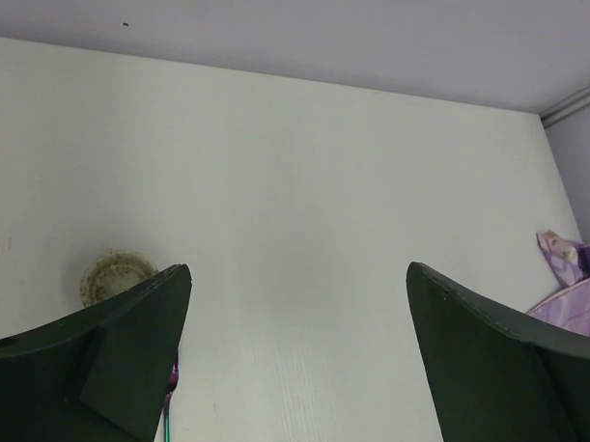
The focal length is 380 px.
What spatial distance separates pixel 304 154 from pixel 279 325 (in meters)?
0.24

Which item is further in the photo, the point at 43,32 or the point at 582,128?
the point at 582,128

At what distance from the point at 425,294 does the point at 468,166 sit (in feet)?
2.03

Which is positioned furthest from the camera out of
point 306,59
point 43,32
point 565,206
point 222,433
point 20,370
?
point 565,206

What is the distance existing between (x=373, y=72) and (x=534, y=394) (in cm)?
60.0

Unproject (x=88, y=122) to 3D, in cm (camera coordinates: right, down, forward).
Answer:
(-23.8, -11.4, 43.1)

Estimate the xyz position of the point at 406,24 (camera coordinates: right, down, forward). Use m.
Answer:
(0.149, -0.264, 0.505)

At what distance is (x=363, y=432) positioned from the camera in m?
0.44

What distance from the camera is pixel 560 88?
730 millimetres

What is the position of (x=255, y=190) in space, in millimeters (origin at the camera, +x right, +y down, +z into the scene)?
(-51, -39, 488)

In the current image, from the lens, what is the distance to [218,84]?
51.7 centimetres

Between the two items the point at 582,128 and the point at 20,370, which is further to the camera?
the point at 582,128

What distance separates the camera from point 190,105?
48.9 cm

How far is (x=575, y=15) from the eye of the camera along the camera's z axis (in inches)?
21.02

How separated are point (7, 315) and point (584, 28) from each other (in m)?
0.83

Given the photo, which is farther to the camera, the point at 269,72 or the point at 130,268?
the point at 269,72

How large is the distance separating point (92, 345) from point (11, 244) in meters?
0.37

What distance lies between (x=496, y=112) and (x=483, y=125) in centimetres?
6.6

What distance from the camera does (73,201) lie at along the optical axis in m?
0.40

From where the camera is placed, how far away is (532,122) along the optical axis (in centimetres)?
80.1

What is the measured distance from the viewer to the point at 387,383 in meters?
0.47

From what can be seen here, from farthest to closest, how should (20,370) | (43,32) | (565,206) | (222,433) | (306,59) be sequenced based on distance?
1. (565,206)
2. (306,59)
3. (43,32)
4. (222,433)
5. (20,370)

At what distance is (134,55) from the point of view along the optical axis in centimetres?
48.9
